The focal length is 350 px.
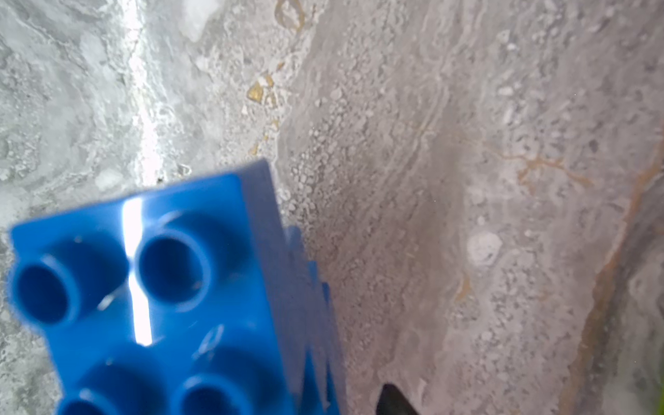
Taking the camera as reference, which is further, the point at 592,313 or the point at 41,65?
the point at 592,313

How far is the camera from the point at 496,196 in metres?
0.117

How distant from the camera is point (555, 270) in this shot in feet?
0.404

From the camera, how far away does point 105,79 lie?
4.12 inches

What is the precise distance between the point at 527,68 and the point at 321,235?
2.92 inches

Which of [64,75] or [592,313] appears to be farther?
[592,313]

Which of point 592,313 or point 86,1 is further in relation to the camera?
point 592,313

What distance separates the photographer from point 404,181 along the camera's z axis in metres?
0.115

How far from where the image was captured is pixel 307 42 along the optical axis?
10.4 centimetres

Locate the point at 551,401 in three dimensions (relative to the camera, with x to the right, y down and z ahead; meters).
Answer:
(0.074, 0.063, 0.135)

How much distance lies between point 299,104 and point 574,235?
9.2 centimetres

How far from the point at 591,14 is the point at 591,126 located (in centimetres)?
2.8

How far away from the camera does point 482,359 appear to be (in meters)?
0.131

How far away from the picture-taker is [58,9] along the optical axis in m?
0.099

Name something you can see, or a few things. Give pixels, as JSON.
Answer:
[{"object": "blue lego", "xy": [164, 311]}]

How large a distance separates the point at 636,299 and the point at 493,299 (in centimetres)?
4.1

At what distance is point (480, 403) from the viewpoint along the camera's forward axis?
13.5 cm

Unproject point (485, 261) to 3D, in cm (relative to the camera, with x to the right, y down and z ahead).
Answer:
(4.8, 1.6, 12.2)
